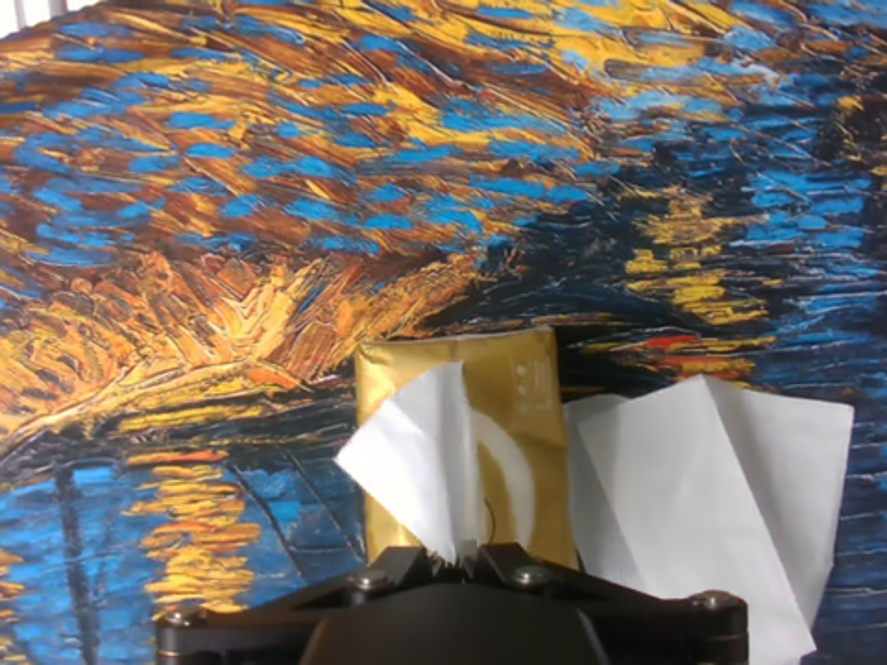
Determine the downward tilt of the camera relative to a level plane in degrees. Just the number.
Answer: 86
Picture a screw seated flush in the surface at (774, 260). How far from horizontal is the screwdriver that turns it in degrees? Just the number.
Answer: 90
